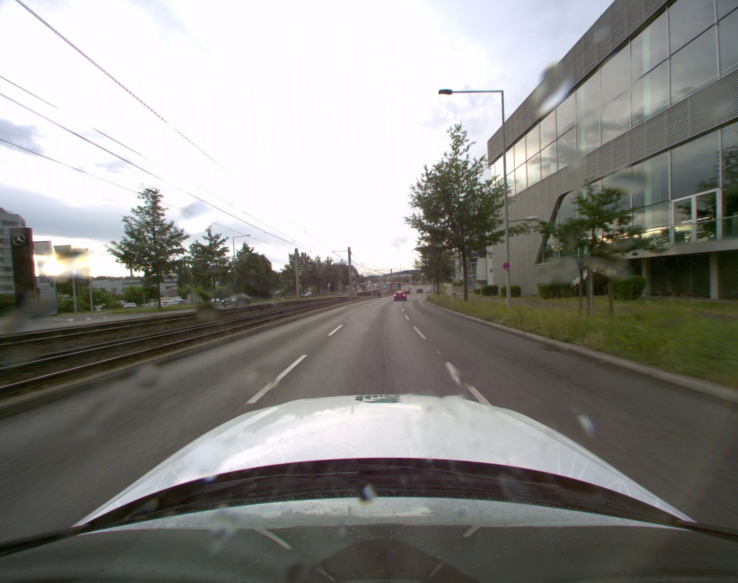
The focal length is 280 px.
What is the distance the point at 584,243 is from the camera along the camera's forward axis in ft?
26.2

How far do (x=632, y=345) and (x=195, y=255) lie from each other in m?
45.5

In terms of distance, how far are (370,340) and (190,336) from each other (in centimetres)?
714

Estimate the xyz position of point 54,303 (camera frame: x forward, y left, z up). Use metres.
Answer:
(25.80, 29.84, -1.27)

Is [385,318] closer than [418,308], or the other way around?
[385,318]

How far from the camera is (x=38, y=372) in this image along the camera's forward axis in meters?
5.80

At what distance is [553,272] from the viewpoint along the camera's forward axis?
29.1 m

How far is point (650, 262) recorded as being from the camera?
1746 centimetres

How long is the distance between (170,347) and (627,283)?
21.7m

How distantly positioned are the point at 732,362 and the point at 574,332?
11.4 ft

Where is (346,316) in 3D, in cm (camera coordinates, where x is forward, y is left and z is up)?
(1723, 170, -162)

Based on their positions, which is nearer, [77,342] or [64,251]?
[77,342]

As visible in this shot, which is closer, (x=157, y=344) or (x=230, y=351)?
(x=230, y=351)

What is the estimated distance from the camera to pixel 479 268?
77.4 meters

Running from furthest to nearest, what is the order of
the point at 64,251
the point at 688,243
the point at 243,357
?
the point at 64,251
the point at 688,243
the point at 243,357

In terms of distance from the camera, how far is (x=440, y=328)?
433 inches

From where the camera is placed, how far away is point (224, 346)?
779 cm

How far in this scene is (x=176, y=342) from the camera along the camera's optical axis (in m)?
9.53

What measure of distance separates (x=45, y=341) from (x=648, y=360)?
49.0ft

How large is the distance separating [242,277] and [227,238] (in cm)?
939

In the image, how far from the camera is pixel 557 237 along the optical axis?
8659 millimetres

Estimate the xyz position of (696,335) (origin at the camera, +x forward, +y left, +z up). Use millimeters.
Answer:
(4806, -5607, -780)

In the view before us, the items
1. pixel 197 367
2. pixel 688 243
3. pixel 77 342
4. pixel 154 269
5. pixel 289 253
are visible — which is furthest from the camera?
pixel 289 253
